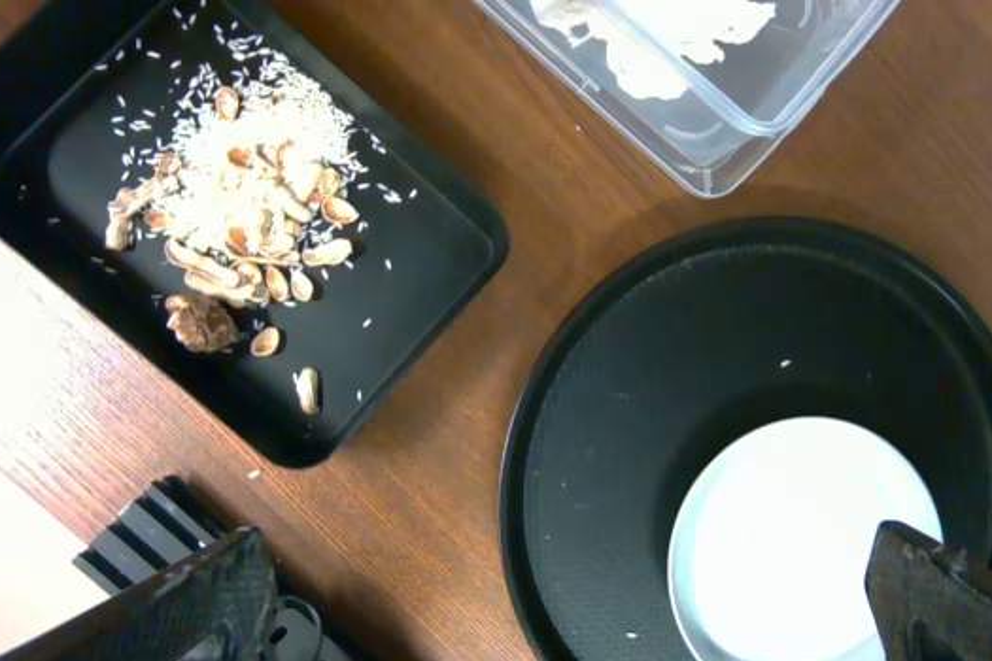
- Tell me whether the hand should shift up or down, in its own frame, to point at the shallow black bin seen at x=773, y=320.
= down
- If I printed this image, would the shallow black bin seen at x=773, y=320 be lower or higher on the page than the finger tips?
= higher
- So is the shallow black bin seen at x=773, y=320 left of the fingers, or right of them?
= right
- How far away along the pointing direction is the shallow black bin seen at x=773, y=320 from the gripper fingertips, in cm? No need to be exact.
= 30
